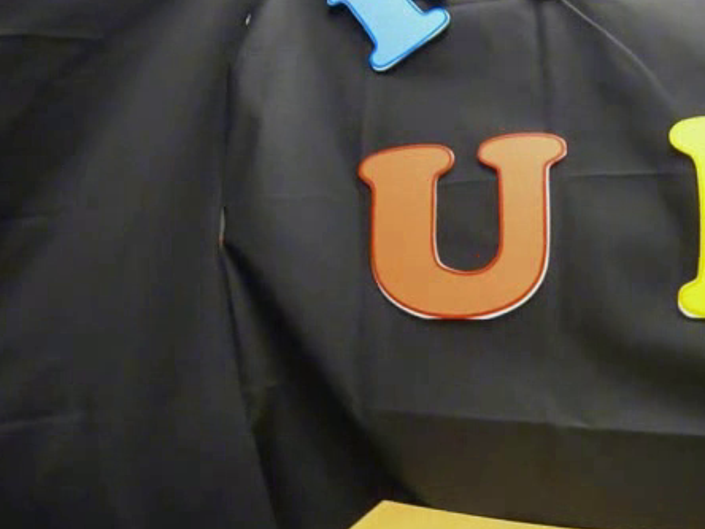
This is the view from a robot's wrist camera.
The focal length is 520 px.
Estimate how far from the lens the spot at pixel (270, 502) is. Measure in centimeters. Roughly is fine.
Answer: approximately 79 centimeters
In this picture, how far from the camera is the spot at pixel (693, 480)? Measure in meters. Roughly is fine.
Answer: approximately 0.46 meters
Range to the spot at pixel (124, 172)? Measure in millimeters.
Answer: approximately 726 millimeters
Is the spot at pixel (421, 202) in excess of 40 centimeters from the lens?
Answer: yes
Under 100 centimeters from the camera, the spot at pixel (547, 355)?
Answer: yes
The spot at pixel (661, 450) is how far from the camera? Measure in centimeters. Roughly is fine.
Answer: approximately 48 centimeters
